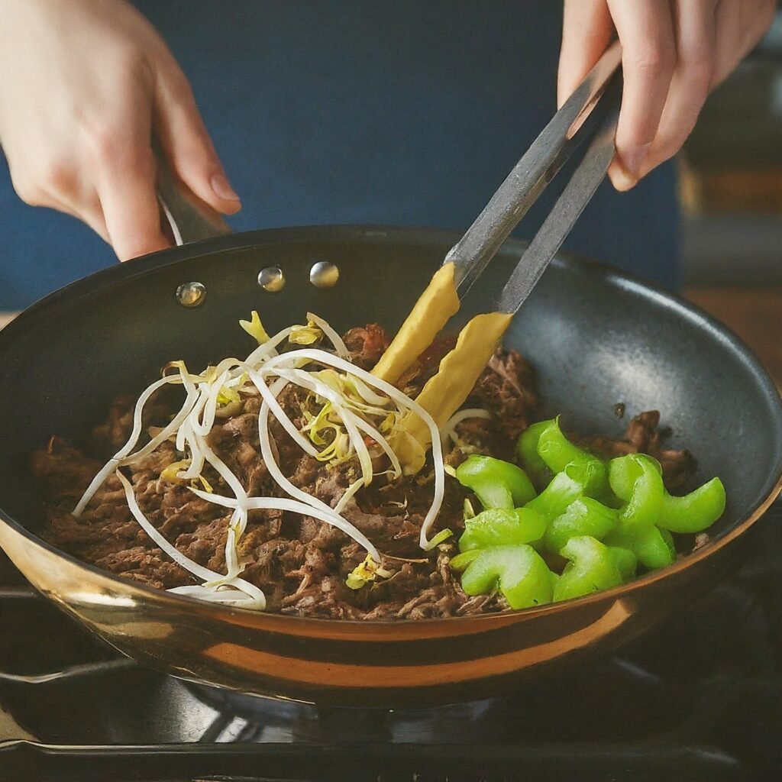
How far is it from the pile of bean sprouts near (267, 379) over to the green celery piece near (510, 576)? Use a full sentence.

In the real scene, the pile of bean sprouts near (267, 379) and the green celery piece near (510, 576) are separated by 13.5 cm, point to point.

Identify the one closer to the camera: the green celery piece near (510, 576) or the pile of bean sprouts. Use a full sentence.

Between the green celery piece near (510, 576) and the pile of bean sprouts, the lens is nearest to the green celery piece.

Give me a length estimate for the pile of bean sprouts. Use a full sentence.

At its longest, the pile of bean sprouts measures roughly 15.3 cm.

